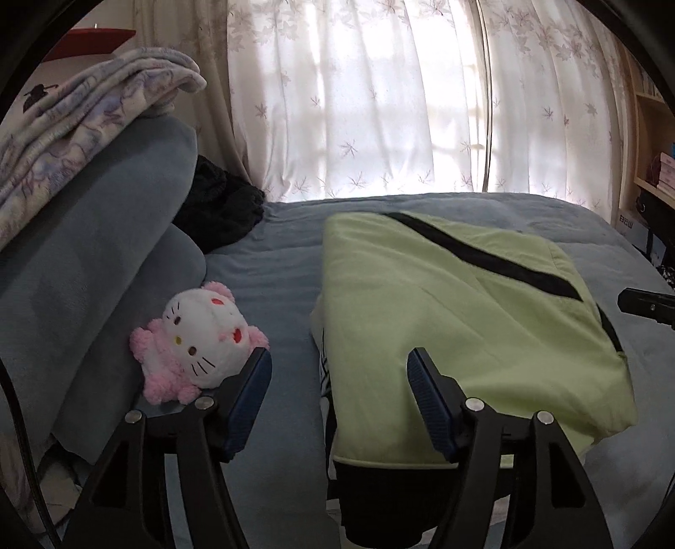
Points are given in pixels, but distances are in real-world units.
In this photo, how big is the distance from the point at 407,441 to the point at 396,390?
0.116 ft

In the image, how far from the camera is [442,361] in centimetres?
16.0

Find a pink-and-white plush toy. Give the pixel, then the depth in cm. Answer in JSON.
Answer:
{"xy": [198, 342], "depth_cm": 32.5}

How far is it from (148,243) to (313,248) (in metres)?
0.395

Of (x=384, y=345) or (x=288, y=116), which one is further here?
(x=288, y=116)

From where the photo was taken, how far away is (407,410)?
14.3cm

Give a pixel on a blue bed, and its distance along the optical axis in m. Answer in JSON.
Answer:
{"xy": [274, 278], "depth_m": 0.563}

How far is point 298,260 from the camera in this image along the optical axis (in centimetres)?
61.1

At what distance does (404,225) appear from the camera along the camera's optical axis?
29.5 cm

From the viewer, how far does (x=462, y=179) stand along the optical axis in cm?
90.3

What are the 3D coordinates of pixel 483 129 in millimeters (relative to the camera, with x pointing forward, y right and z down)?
(751, 570, -607)

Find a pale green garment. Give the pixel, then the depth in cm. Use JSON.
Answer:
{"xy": [455, 321], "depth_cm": 18.3}

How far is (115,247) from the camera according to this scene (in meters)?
0.254

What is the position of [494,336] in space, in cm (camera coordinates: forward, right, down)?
(16.7, 11.9, 3.7)

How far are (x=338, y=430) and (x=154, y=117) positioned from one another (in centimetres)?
51.2

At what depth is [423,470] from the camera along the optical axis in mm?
117

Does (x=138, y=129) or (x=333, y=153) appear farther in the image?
(x=333, y=153)

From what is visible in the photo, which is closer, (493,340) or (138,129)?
(493,340)

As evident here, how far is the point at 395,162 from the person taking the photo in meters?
0.894

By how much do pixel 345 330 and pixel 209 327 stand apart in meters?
0.233
